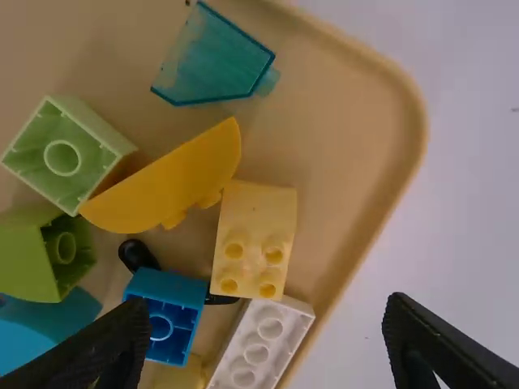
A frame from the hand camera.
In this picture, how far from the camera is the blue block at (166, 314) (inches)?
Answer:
Close to 5.1 in.
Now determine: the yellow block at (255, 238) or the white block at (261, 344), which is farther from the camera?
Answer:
That would be the white block.
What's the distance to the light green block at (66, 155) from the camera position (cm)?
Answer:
Maybe 11.8 cm.
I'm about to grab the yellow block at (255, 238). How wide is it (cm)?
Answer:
Approximately 3.2 cm.
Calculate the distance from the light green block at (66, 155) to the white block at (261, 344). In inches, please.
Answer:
That's roughly 4.8 in.
